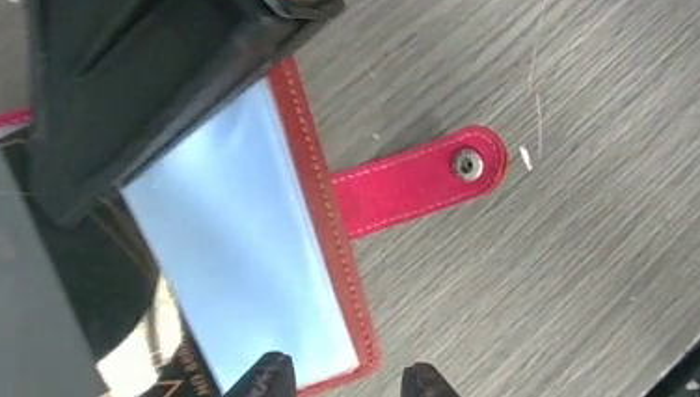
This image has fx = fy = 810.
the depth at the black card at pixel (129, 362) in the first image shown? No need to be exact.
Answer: 22 centimetres
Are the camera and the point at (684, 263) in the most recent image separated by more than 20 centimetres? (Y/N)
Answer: Y
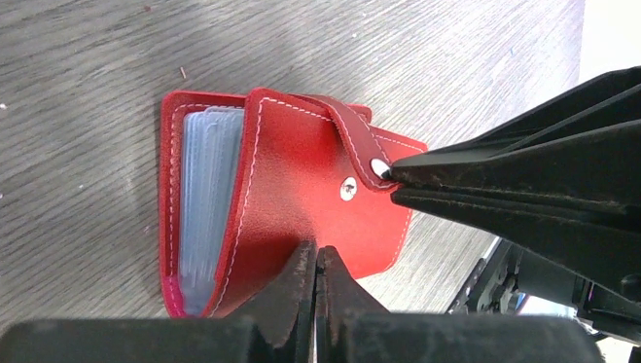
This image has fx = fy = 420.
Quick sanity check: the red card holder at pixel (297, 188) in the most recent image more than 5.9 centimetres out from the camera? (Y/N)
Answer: Y
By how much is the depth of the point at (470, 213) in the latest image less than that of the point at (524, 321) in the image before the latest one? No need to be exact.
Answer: 15 centimetres
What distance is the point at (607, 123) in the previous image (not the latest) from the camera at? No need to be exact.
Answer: 29 centimetres
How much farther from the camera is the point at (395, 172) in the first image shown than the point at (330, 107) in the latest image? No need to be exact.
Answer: 11 centimetres
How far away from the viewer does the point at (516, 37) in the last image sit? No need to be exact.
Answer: 35 centimetres
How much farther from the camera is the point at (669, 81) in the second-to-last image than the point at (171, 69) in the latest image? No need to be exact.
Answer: 17 centimetres
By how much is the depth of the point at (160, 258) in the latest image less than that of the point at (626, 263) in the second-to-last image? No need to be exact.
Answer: 15 centimetres
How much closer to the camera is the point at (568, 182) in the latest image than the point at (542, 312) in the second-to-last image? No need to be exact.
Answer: 18 centimetres
